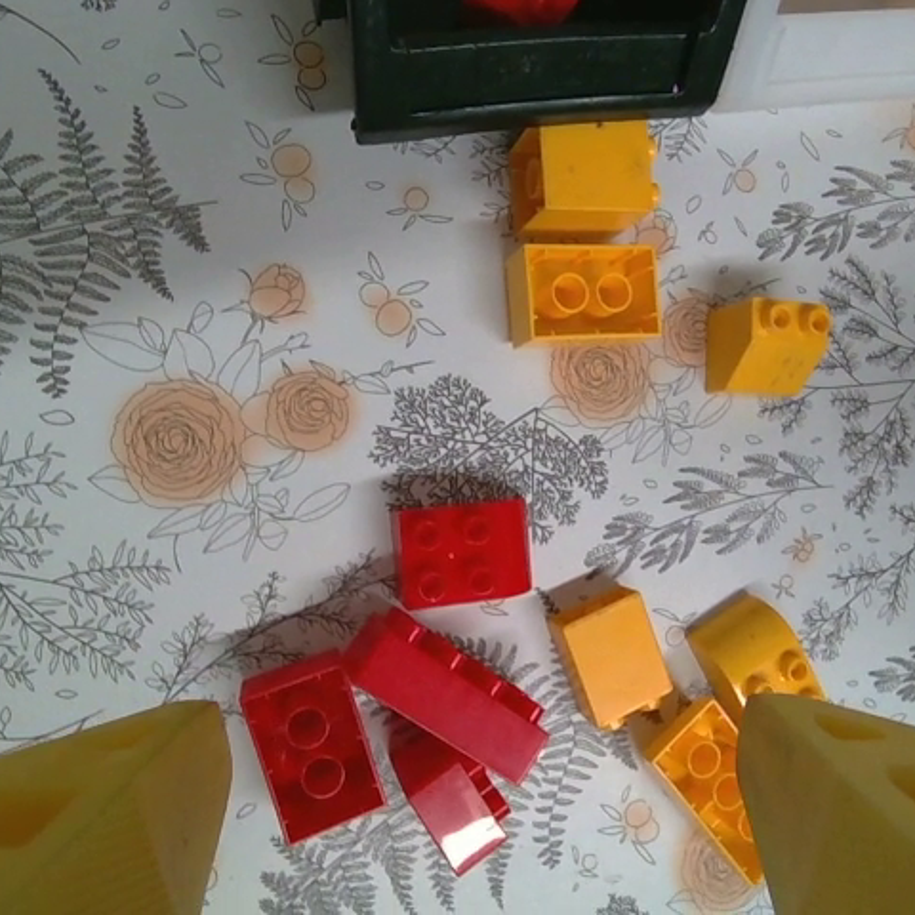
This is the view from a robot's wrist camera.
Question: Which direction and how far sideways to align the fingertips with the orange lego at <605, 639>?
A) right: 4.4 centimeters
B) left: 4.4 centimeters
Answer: A

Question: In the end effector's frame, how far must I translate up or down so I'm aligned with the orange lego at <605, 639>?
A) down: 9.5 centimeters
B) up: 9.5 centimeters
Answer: A

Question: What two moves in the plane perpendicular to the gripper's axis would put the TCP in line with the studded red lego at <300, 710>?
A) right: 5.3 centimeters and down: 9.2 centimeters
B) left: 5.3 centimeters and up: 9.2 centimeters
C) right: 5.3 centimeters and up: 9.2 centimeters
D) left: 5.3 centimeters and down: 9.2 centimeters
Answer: D

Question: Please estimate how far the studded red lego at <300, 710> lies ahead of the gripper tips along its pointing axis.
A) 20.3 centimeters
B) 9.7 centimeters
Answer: B

